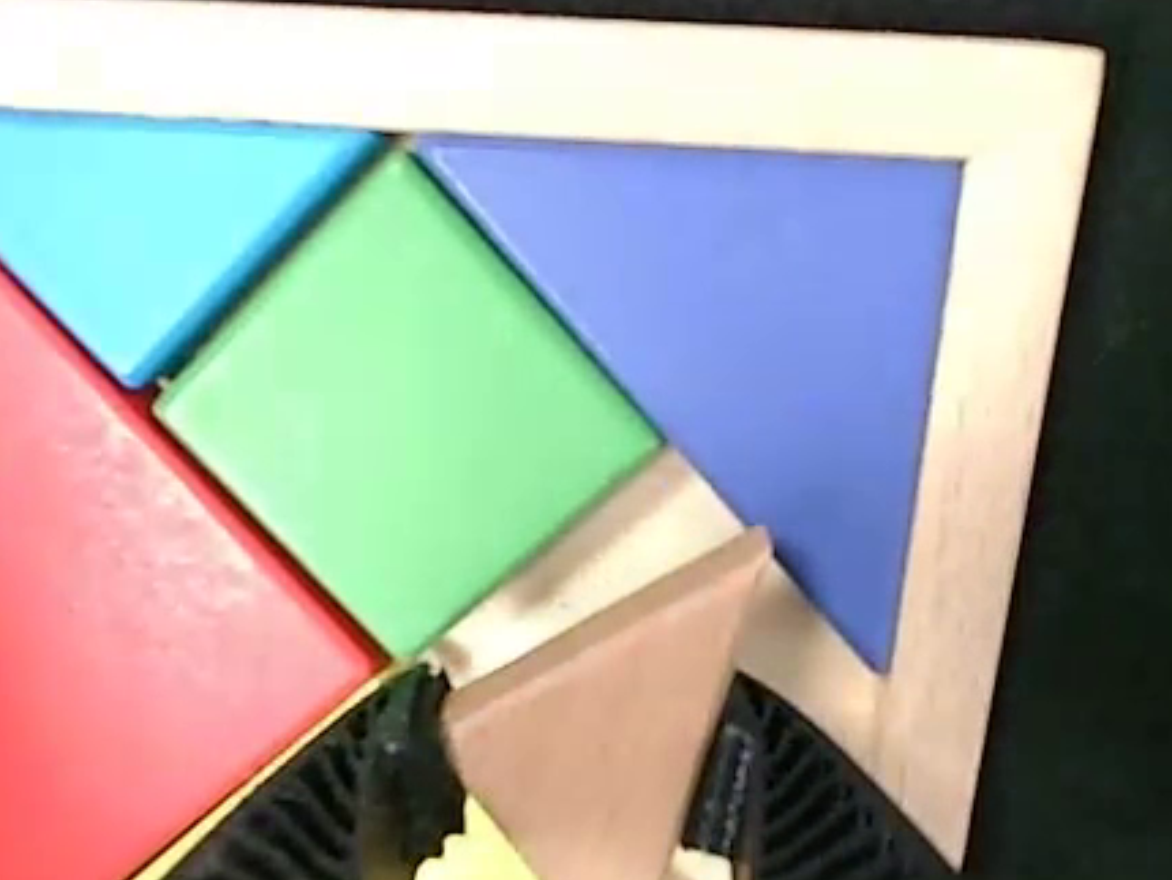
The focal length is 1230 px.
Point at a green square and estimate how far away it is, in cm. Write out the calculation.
Position in the image: (402, 407)
Edge pixels: (273, 275), (526, 556)
Size in the image = √((526 − 273)² + (556 − 275)²) = 378 px
True size ≈ 3.6 cm
Depth = focal length × true size ÷ size in the image = 1230 × 3.6 ÷ 378 = 11.7 cm
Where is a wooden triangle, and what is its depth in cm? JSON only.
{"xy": [600, 736], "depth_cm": 11.4}
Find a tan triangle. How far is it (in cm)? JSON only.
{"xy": [592, 799], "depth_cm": 11.6}
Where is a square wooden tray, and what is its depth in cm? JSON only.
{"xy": [1031, 325], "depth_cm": 11.4}
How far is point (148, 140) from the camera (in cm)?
11.4
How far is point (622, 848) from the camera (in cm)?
11.8
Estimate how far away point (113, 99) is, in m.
0.11
